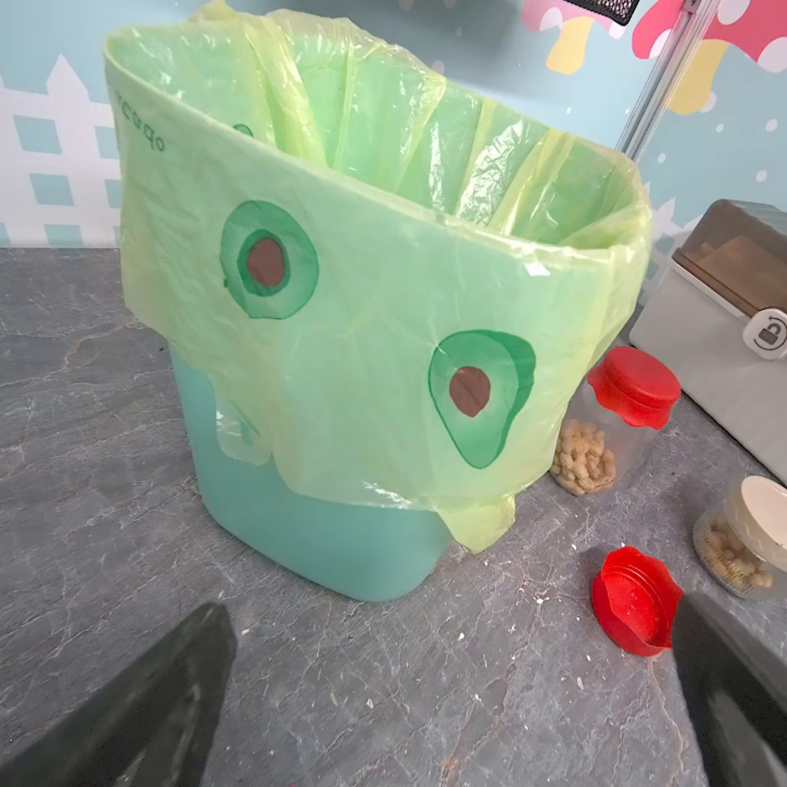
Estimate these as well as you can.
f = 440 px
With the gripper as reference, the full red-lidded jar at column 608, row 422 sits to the right.
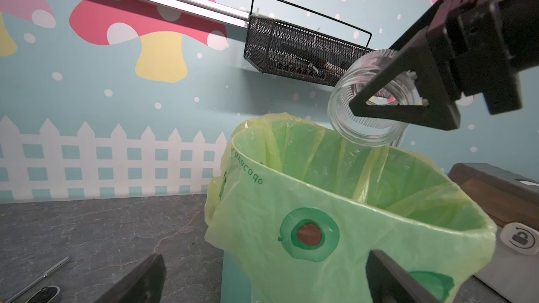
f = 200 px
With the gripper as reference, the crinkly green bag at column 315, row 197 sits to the right.
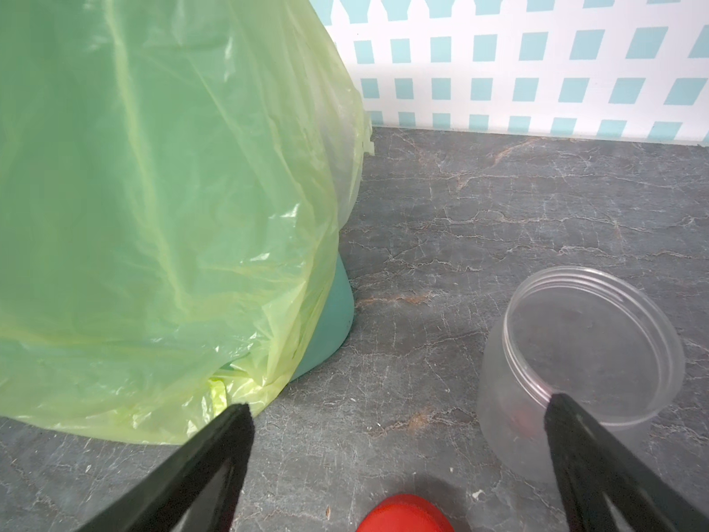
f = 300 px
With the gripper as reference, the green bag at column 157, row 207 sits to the left.
